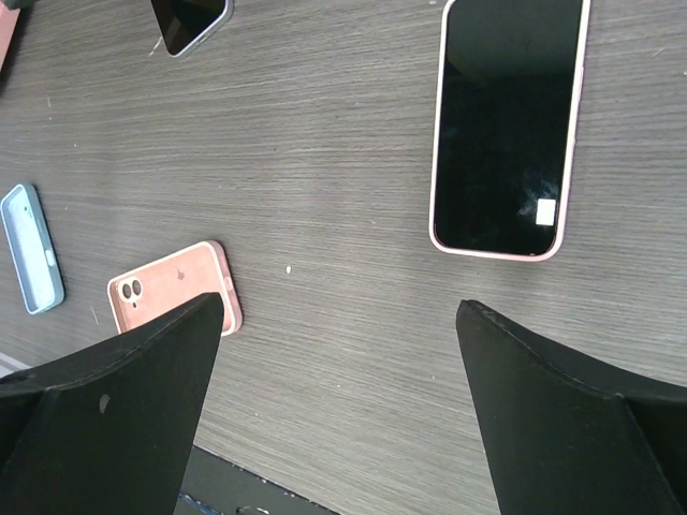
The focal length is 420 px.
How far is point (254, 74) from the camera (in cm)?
32.5
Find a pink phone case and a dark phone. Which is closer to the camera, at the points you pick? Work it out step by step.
Pink phone case: pixel (158, 287), depth ~ 40.3 cm
Dark phone: pixel (511, 67), depth ~ 22.8 cm
Compare the depths: 22.8 < 40.3
Closer to the camera: dark phone
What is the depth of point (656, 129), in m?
0.209
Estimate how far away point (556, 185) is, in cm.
22.3
